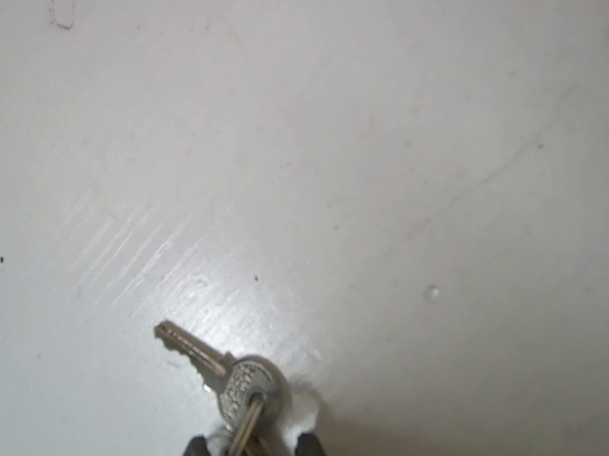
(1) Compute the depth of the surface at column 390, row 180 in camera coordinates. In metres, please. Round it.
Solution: I'd say 0.10 m.
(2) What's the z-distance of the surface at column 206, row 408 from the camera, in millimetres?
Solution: Estimated at 110 mm.
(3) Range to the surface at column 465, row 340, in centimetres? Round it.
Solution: Maybe 9 cm.
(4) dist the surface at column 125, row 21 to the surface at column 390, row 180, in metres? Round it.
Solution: Roughly 0.09 m.
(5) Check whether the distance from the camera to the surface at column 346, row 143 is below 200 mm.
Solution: Yes.
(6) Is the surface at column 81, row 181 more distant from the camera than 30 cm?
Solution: No.
